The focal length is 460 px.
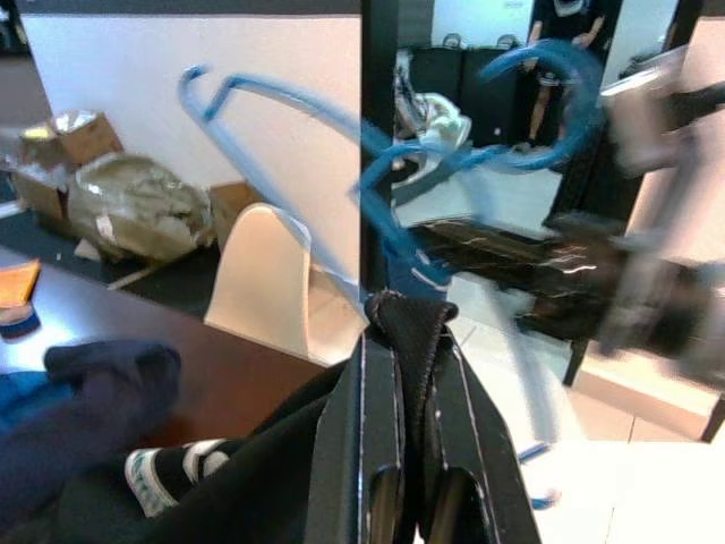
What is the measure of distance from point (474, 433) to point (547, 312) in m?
0.12

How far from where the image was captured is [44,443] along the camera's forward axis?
335 mm

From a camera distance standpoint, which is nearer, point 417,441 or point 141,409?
point 417,441

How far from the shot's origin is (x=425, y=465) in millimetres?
66

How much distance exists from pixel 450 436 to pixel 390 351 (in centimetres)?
1.9

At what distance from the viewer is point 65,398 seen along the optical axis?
1.316ft

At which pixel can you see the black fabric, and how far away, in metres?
(404, 324), 0.083 metres

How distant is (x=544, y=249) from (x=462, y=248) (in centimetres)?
3.1

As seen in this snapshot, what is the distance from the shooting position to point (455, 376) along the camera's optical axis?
0.240 feet

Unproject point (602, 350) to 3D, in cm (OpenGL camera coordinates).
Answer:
(8.8, -3.2, -17.5)

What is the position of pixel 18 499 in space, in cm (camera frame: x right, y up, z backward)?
(-24.4, -15.9, -30.7)

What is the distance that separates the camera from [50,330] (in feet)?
1.77

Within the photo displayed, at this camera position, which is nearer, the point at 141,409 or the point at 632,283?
the point at 632,283

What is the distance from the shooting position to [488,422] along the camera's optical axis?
67 mm

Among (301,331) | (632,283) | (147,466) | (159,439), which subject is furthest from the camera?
(301,331)

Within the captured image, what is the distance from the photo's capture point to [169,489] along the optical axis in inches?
10.94

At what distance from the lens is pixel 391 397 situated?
70 mm

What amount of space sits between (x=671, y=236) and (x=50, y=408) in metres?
0.44
